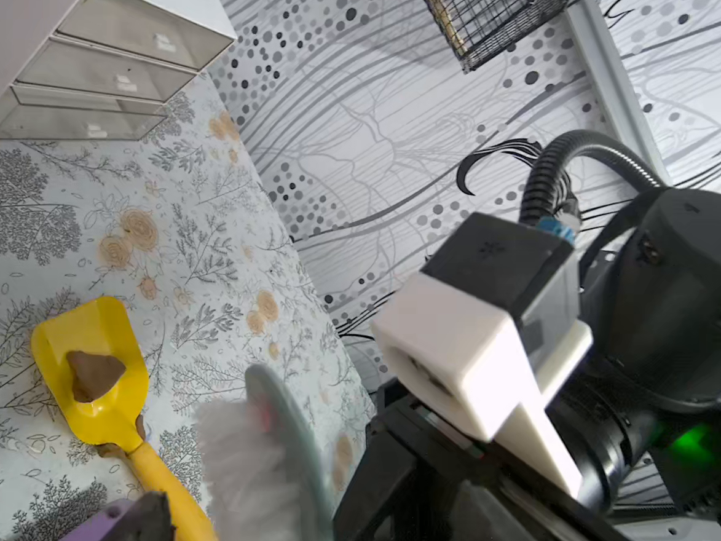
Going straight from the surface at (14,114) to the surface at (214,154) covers 28 centimetres.
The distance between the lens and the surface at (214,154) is 54 centimetres.
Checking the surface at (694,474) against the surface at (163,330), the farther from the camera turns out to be the surface at (163,330).
